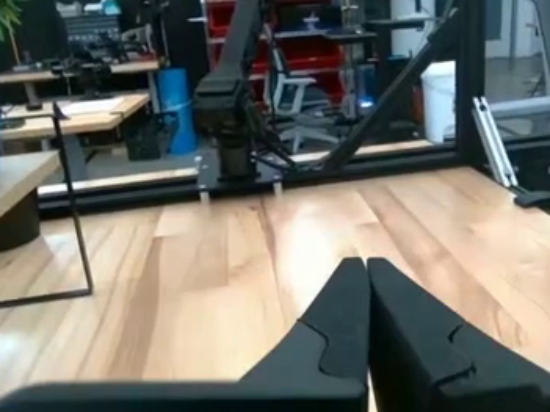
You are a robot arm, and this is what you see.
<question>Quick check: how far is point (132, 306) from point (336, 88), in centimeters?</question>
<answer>458.4 cm or so.</answer>
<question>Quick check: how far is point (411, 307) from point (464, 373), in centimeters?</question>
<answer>2.0 cm or so.</answer>
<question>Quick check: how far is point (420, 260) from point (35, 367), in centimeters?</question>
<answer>36.3 cm or so.</answer>
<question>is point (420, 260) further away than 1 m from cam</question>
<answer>No</answer>
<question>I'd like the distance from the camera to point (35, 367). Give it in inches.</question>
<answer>16.9 in.</answer>
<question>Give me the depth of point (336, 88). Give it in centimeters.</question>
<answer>485.6 cm.</answer>
